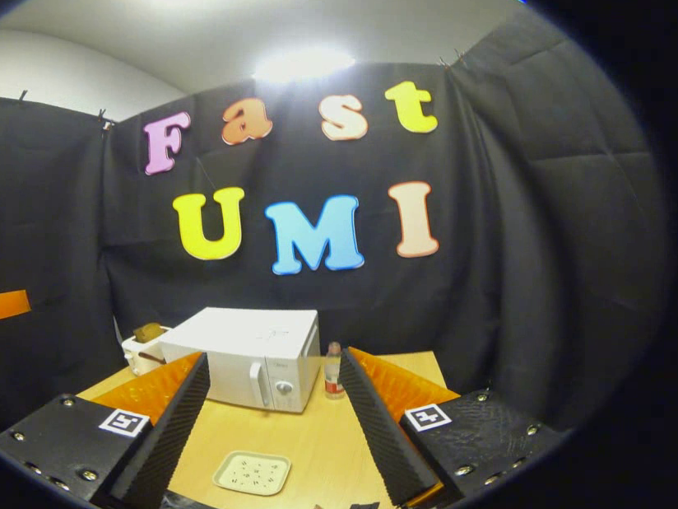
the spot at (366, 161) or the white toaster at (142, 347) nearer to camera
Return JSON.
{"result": "white toaster at (142, 347)"}

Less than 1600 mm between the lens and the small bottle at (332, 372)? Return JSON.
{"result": true}

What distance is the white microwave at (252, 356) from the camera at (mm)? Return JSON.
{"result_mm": 530}

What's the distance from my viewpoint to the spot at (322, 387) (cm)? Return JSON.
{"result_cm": 70.4}

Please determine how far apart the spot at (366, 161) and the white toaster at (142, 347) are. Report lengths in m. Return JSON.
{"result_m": 1.051}

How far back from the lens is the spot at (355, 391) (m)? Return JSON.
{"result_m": 0.124}

